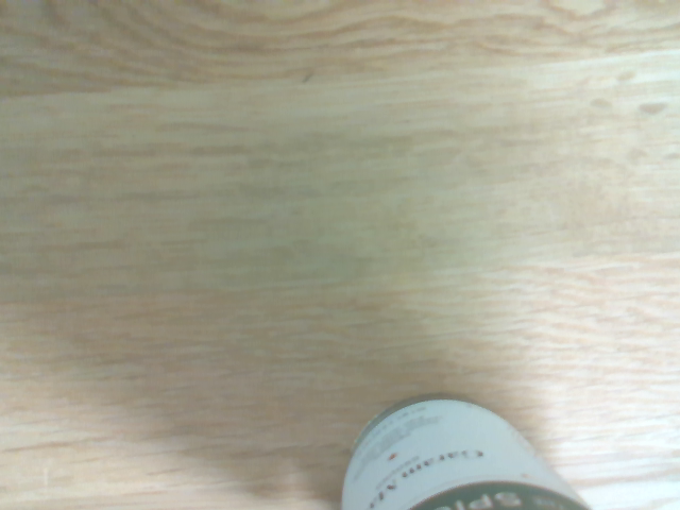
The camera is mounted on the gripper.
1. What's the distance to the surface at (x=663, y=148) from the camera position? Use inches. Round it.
approximately 8 inches
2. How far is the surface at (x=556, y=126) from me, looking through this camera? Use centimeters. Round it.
approximately 19 centimeters
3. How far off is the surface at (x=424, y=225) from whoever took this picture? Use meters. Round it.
approximately 0.20 meters
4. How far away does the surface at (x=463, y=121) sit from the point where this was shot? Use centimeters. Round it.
approximately 19 centimeters
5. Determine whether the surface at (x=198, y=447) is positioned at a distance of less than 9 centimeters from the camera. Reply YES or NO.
NO
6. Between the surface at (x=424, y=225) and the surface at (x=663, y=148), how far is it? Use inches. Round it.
approximately 3 inches
